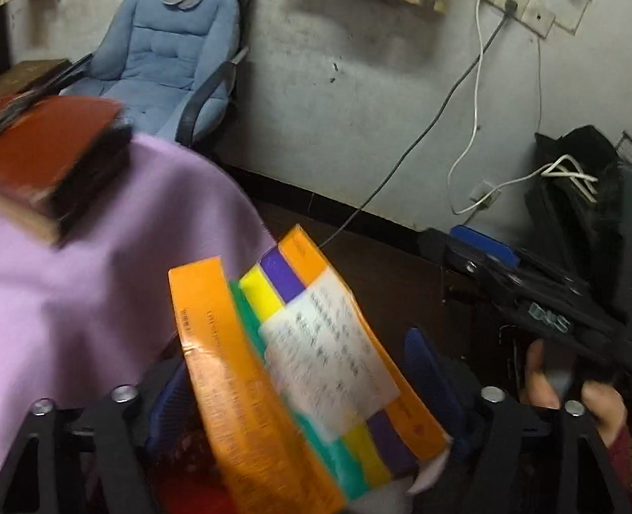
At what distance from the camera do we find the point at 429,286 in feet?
3.947

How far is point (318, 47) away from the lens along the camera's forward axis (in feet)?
2.441

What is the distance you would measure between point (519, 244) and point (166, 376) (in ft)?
4.423

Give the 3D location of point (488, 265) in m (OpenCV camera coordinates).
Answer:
(0.095, 0.005, 0.154)

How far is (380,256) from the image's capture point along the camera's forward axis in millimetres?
1232

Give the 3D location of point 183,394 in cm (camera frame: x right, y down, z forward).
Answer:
(-4.1, 4.3, 8.4)

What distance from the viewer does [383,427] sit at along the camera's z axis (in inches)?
3.34

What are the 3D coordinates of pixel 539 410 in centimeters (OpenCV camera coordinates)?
(6.5, 4.5, 6.5)

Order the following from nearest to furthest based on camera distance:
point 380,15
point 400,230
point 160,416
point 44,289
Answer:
point 160,416
point 44,289
point 380,15
point 400,230

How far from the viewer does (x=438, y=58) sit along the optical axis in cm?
68.4

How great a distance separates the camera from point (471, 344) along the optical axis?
1031mm

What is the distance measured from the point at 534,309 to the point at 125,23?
1074 mm

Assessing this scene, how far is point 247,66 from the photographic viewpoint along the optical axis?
82.2 centimetres

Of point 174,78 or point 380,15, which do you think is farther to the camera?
point 174,78

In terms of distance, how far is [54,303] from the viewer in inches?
4.13

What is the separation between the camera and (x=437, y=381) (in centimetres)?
8.5

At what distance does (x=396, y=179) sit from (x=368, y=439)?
103.9cm

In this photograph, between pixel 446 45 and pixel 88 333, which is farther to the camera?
pixel 446 45

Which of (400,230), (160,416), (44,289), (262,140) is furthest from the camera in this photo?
(400,230)

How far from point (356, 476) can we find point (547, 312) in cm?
11.6

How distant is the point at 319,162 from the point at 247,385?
104.1cm

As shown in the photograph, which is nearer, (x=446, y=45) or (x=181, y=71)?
(x=446, y=45)

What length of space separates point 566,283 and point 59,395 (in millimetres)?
305
